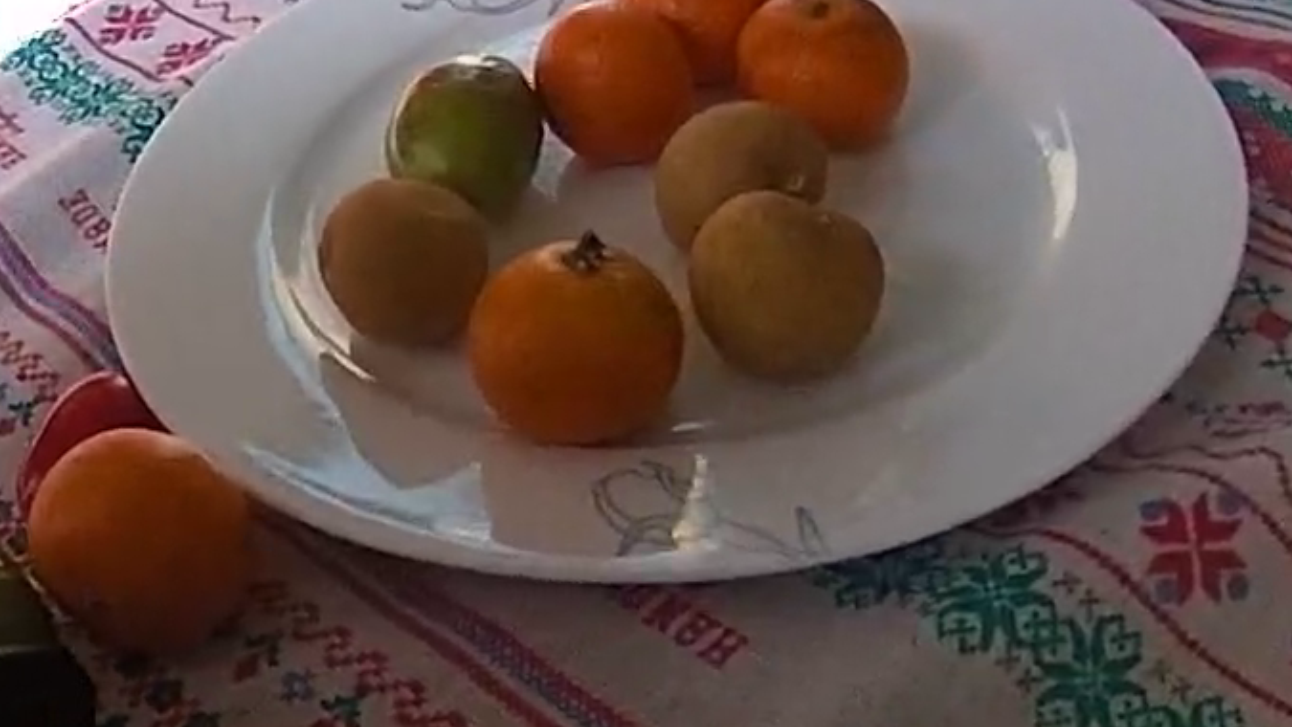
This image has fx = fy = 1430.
Could you tell me the width of the orange at [569, 326]? Round it.
3 cm
distance camera the green fruit at [473, 119]
Round it.
24 cm
distance camera the white plate
Round it.
23 cm
